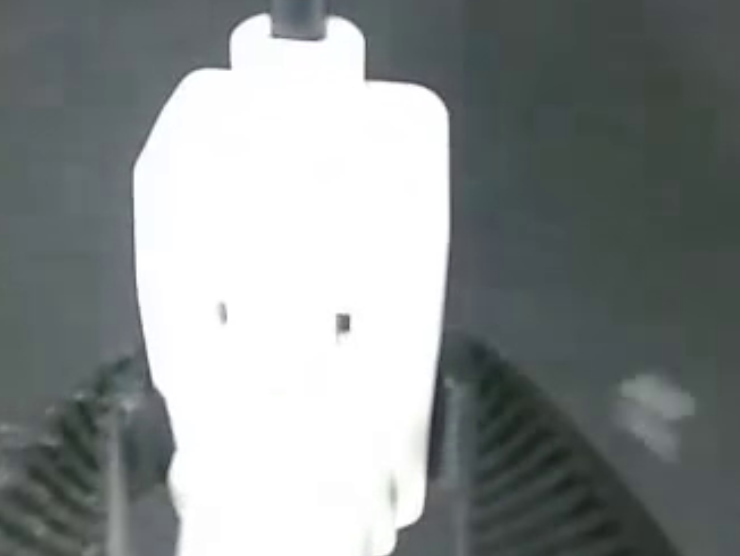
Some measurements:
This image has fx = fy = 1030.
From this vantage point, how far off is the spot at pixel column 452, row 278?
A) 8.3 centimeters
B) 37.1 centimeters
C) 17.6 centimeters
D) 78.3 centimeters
C

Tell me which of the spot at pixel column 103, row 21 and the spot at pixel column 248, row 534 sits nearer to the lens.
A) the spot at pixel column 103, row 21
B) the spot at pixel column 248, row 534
B

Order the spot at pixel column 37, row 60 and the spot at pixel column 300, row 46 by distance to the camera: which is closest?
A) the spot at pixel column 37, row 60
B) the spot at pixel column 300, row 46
B

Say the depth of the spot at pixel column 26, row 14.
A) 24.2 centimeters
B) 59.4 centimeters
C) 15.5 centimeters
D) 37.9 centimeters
C

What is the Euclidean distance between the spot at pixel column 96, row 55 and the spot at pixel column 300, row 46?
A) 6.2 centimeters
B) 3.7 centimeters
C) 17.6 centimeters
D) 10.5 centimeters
A

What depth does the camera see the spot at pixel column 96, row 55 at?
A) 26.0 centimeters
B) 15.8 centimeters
B

